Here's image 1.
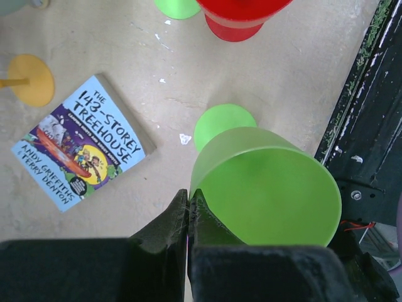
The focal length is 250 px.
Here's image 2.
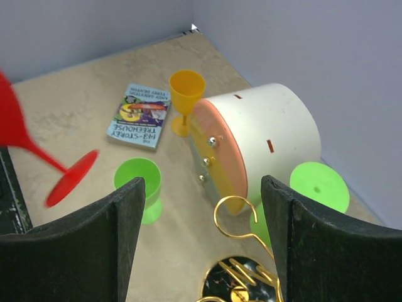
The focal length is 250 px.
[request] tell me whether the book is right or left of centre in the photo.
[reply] Left
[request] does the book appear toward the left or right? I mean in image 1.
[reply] Left
